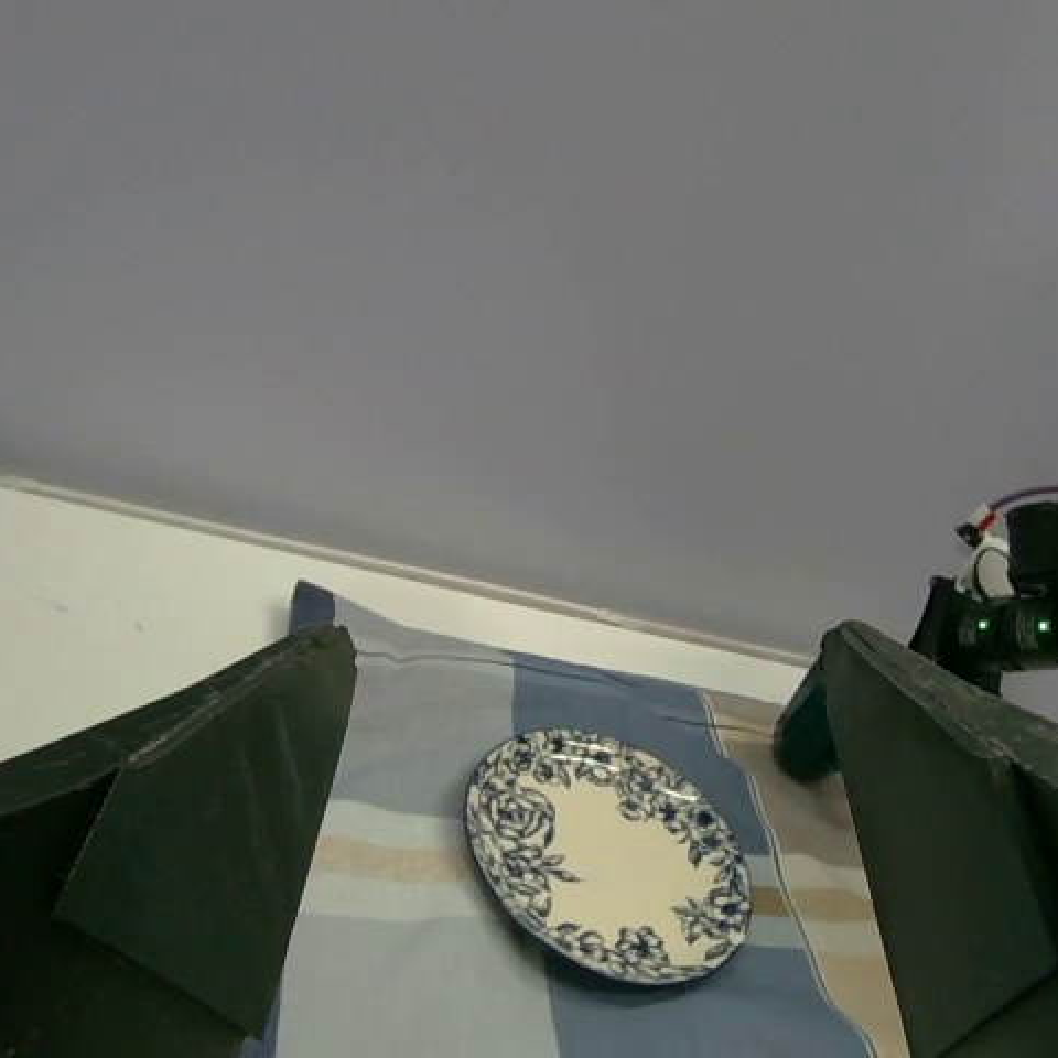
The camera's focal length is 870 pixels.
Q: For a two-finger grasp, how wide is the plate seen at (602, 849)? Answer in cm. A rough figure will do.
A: about 22 cm
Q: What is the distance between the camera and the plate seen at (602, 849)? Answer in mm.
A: about 608 mm
